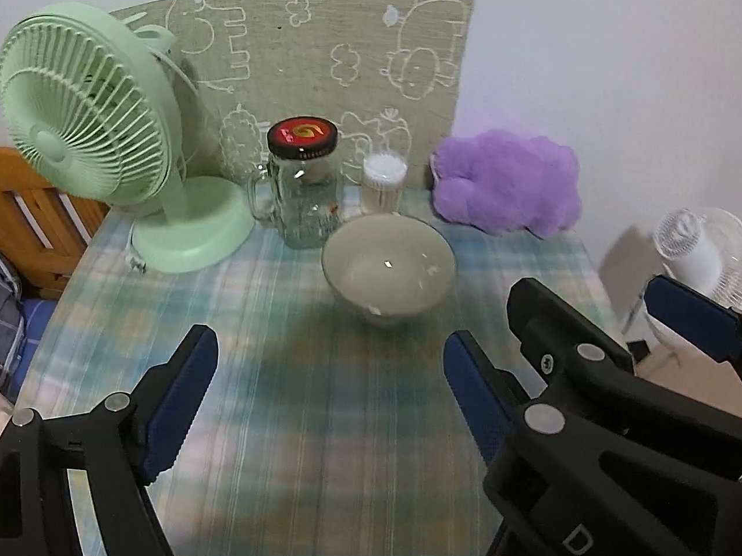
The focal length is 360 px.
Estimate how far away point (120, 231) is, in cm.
43.4
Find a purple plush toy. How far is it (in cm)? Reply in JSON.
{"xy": [497, 182], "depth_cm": 39.3}
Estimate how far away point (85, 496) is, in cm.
19.8
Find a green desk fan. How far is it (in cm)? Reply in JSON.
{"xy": [90, 108], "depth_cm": 19.6}
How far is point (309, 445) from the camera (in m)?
0.26
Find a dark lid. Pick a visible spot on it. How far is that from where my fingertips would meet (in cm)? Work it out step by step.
Where the fingertips would meet: at (328, 328), depth ≈ 13.1 cm
Dark lid: at (303, 137), depth ≈ 33.1 cm
Ahead = object depth − fingertip depth = 33.1 − 13.1 = 20.0 cm
Right of the fingertips ≈ -2.4 cm
Down from the fingertips ≈ -12.7 cm
Straight-line distance = √(ahead² + right² + down²) = √(20.0² + (-2.4)² + (-12.7)²) = 23.8 cm
